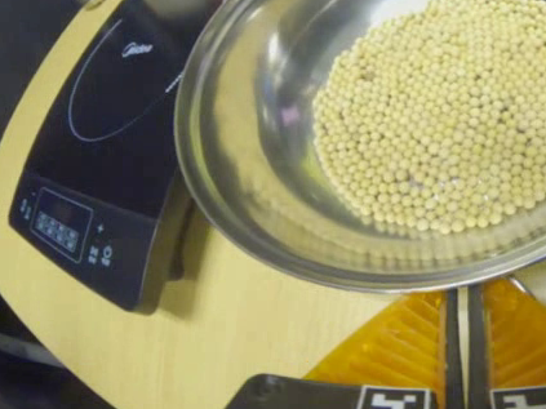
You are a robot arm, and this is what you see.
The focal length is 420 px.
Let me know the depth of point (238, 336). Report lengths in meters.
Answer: Roughly 0.267 meters.
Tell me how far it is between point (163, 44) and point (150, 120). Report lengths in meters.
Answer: Roughly 0.093 meters.
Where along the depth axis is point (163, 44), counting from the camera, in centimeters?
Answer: Roughly 34.2 centimeters.
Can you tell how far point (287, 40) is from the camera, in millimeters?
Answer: Roughly 230 millimeters.
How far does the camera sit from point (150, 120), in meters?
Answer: Roughly 0.303 meters.
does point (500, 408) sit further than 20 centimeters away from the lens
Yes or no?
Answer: No.
